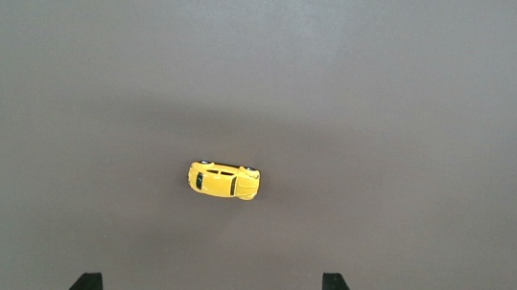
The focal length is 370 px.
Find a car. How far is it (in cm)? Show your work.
Pixel: (209, 178)
Endpoints: (188, 174), (259, 185)
Size in pixels = √((259 - 188)² + (185 - 174)²) = 72 px
Real size ≈ 10.6 cm
Depth = focal length × real size / size in pixels = 370 × 10.6 / 72 = 54.5 cm
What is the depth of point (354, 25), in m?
0.510
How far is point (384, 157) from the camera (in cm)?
55.1
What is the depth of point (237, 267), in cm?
60.4
